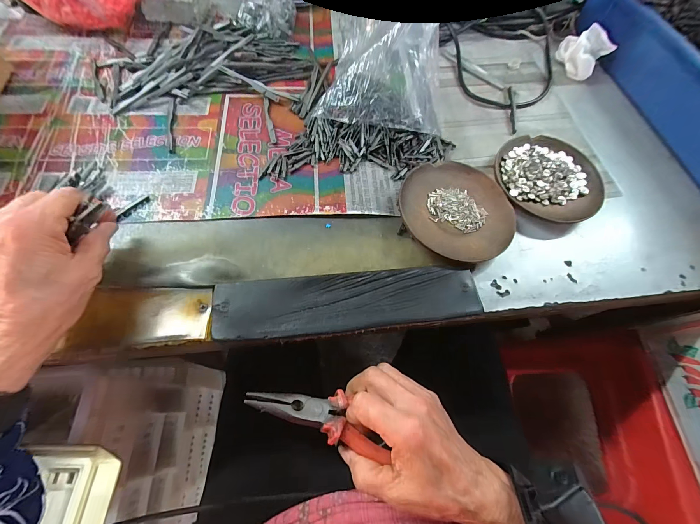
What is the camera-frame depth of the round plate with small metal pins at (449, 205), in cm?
30.2
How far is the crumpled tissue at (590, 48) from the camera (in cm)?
41.0
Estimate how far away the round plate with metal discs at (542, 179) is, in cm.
33.1
